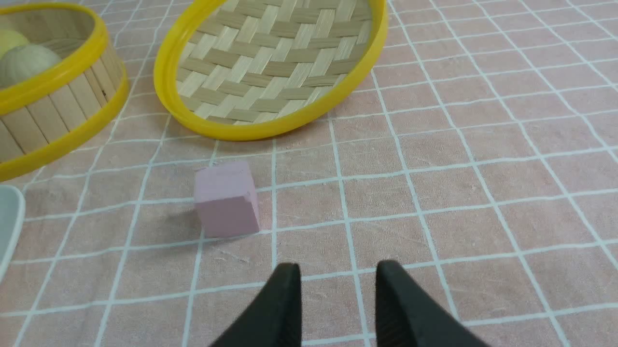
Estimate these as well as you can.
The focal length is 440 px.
| depth separation the pink cube at (226,200) to the spot at (409,74) (cm) | 15 |
| the pink cube at (226,200) / the spot at (221,91) distance (cm) | 18 |
| lens-to-spot at (462,79) distance (cm) | 40 |
| the spot at (8,197) distance from viewpoint (cm) | 30 |
| spatial distance the spot at (8,197) to the spot at (122,183) (cm) | 7 |
| greater camera distance (the spot at (221,91), the spot at (122,183)) | spot at (221,91) |
